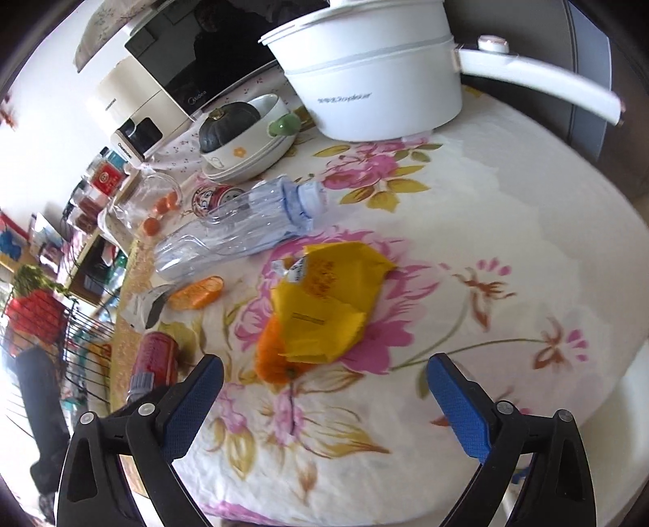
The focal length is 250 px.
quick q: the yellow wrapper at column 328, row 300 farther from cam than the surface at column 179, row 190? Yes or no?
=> no
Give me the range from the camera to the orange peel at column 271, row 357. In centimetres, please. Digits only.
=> 15.9
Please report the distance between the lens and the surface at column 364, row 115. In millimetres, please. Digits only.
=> 221
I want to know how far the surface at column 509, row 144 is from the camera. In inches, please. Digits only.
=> 7.5
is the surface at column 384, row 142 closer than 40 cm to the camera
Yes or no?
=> yes
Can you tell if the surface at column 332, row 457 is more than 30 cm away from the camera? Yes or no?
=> no
